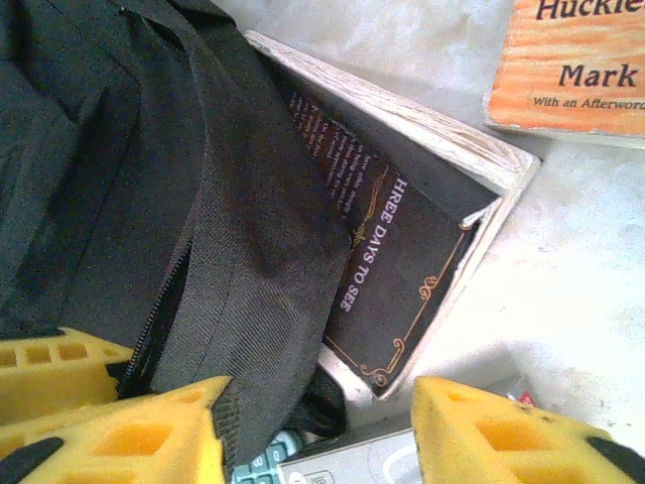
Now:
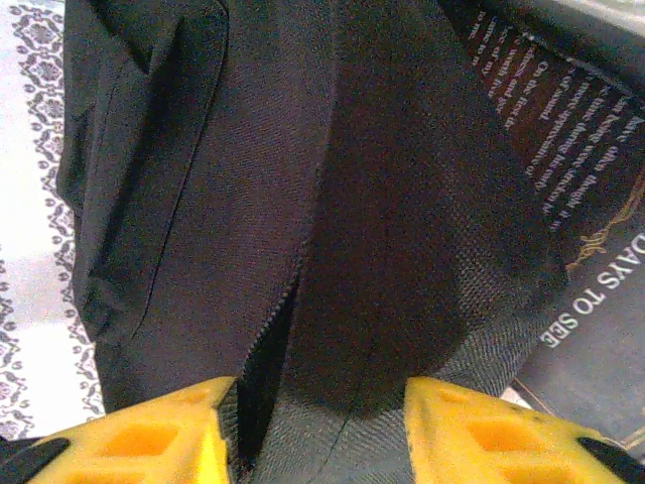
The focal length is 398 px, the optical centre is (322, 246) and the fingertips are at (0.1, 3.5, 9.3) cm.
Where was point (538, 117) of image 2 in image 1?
[326, 156]
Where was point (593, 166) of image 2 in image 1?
[353, 185]
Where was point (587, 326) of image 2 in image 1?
[362, 290]
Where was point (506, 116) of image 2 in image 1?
[311, 156]
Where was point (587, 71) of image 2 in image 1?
[343, 129]
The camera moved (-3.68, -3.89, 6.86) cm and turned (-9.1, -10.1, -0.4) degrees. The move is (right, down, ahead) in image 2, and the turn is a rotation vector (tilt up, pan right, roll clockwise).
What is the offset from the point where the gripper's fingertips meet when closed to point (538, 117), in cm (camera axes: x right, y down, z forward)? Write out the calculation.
Match in image 1: (326, 156)
Lens distortion: small
Without the rotation = (326, 156) rotated by (9.1, 10.1, 0.4) degrees = (400, 84)
Parallax in x = 400 - 538 = -138 px
Pixels from centre = 400 - 322 = 78 px
Depth = (focal length * move right - pixels from centre * move ahead) / parallax = (398 * (-3.68) - 78 * 6.86) / (-138) = (-1464.64 - 535.08) / (-138) = -1999.72 / (-138) = 14.5 cm
Right of the camera: about 8.0 cm
Down from the camera: about -4.8 cm
From the fingertips = (right, down, depth) - fingertips = (8.0, -4.8, 14.5) - (0.1, 3.5, 9.3) = (7.9, -8.3, 5.2) cm
Is that point where the fingertips would close? no
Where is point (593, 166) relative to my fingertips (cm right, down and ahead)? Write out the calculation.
Match in image 1: (353, 185)
Lens distortion: small
Without the rotation = (353, 185) rotated by (9.1, 10.1, 0.4) degrees = (429, 115)
Parallax in x = 429 - 593 = -164 px
Pixels from centre = 429 - 322 = 107 px
Depth = (focal length * move right - pixels from centre * move ahead) / parallax = (398 * (-3.68) - 107 * 6.86) / (-164) = (-1464.64 - 734.02) / (-164) = -2198.66 / (-164) = 13.4 cm
Right of the camera = (x - centre x) * depth / focal length = (593 - 322) * 13.4 / 398 = 9.1 cm
Down from the camera = (y - centre y) * depth / focal length = (166 - 246) * 13.4 / 398 = -2.7 cm
From the fingertips = (right, down, depth) - fingertips = (9.1, -2.7, 13.4) - (0.1, 3.5, 9.3) = (9.0, -6.2, 4.1) cm
Is that point where the fingertips would close? no
